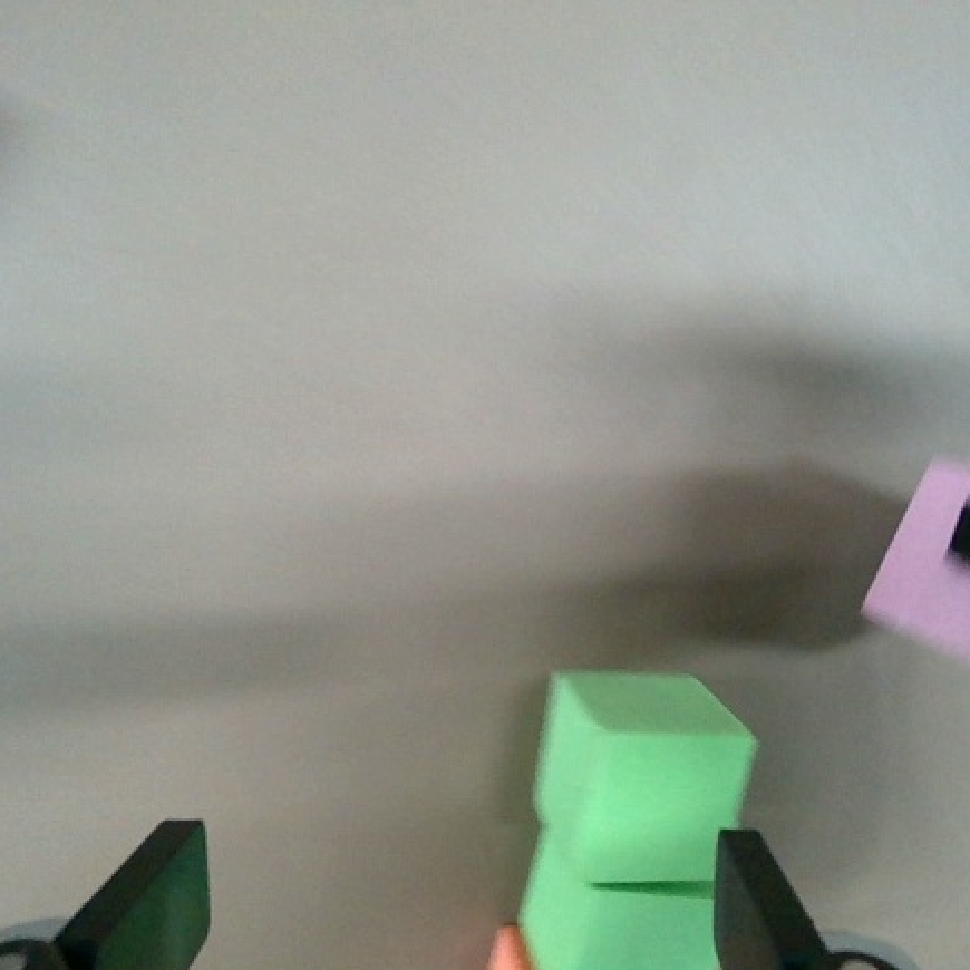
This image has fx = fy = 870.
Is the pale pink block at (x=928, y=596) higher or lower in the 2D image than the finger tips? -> Higher
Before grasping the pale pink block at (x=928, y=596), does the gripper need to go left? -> Nope
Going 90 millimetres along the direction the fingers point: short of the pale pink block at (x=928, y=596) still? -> Yep
